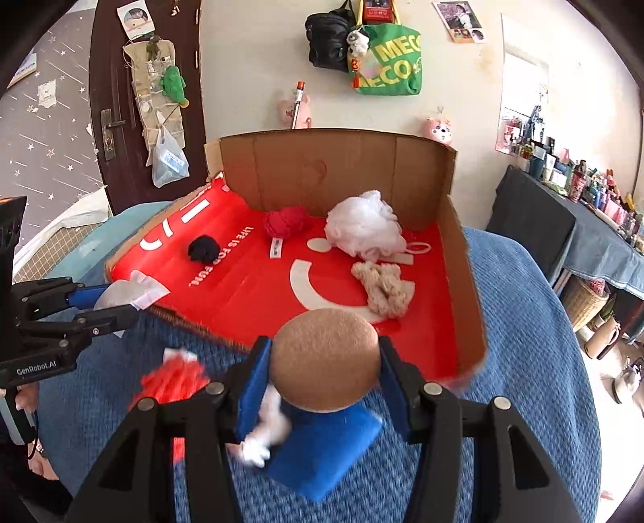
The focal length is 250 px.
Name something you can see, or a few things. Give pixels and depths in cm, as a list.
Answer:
- round tan puff (324, 358): 10.6 cm

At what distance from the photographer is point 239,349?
15.4cm

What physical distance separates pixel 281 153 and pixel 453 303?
30.3cm

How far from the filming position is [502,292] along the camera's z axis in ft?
0.80

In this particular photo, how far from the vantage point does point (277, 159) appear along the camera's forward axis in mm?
335

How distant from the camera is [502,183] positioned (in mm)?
991

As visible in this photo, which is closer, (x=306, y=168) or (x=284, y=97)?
(x=306, y=168)

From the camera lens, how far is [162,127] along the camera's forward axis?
886mm

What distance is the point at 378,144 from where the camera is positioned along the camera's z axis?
0.28 m

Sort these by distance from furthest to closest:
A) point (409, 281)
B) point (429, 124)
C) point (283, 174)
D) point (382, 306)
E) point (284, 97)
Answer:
1. point (284, 97)
2. point (429, 124)
3. point (283, 174)
4. point (409, 281)
5. point (382, 306)

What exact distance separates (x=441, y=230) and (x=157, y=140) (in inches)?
52.16

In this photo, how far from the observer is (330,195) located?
0.35 meters

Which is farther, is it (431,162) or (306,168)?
(306,168)

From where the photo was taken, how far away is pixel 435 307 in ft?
0.70

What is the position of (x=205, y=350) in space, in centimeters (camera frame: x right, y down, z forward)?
(-10.4, 6.4, 19.7)

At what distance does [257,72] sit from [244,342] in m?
1.48

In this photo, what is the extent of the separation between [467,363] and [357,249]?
0.17m

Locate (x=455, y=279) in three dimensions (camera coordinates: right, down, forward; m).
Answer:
(0.119, 0.000, 0.199)
